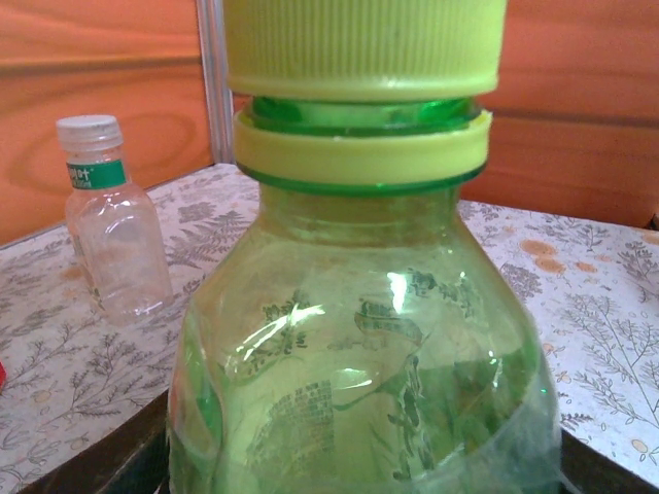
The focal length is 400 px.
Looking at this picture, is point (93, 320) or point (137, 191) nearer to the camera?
point (137, 191)

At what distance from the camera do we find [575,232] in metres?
0.510

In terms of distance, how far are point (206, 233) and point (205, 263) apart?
7.8 cm

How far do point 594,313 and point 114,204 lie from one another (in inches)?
16.23

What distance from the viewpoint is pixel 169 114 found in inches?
27.17

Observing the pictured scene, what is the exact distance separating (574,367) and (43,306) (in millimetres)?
442

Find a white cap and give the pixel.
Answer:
(88, 128)

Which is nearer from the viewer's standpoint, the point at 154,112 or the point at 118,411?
the point at 118,411

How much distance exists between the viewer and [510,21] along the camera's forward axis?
52.6 centimetres

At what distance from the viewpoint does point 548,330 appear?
13.18 inches

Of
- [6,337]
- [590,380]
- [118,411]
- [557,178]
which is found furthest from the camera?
[557,178]

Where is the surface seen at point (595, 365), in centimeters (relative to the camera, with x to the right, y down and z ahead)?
(19.9, 9.0, 29.8)

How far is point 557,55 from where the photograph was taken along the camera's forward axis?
20.57 inches

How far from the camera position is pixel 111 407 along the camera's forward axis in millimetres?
259

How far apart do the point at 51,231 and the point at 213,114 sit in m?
0.382

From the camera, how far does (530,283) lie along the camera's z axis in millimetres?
401

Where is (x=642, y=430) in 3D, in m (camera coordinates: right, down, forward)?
(0.195, 0.115, 0.249)

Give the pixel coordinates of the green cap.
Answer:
(366, 46)

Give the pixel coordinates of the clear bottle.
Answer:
(108, 221)

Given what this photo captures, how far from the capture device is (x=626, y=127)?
527mm
